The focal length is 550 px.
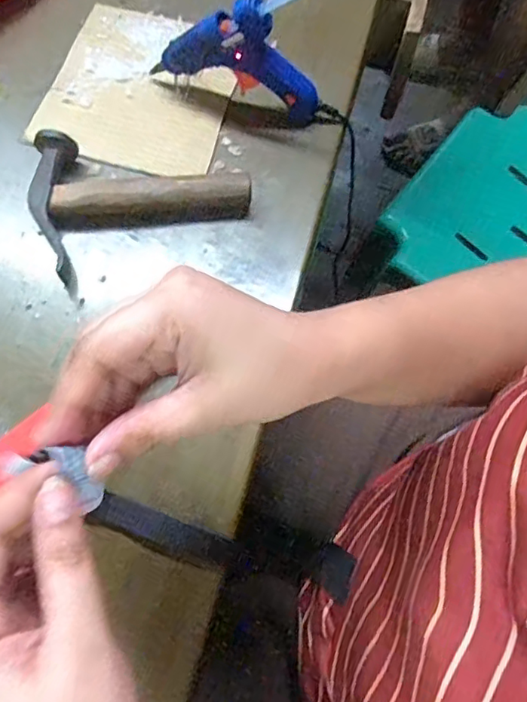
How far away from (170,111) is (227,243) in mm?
140

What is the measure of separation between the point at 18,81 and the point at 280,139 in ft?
0.789

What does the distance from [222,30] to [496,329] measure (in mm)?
301

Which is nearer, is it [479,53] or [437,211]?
[437,211]

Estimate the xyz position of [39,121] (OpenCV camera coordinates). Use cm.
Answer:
(-19.0, -19.5, 45.4)

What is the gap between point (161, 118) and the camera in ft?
1.535

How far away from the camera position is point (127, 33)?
1.624ft

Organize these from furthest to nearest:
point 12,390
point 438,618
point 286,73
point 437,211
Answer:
point 437,211
point 286,73
point 12,390
point 438,618

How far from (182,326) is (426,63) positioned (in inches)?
59.35

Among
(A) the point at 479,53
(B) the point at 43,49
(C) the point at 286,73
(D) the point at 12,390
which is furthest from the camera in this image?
(A) the point at 479,53

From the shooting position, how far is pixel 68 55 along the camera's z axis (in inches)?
18.90

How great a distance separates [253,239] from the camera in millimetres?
432

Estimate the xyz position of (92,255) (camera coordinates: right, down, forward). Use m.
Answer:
(-0.131, -0.073, 0.414)

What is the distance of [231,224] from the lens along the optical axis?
0.433 metres

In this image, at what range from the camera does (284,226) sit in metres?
0.436

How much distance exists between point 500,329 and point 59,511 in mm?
233

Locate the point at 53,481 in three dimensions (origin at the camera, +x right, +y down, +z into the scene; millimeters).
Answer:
(-77, 47, 200)

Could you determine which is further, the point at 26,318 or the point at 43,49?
the point at 43,49

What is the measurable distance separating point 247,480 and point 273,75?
31.2 centimetres

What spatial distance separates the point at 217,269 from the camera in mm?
424

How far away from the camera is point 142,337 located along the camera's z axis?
0.668ft

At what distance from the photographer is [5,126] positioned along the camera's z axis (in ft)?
1.508

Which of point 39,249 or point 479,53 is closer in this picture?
point 39,249
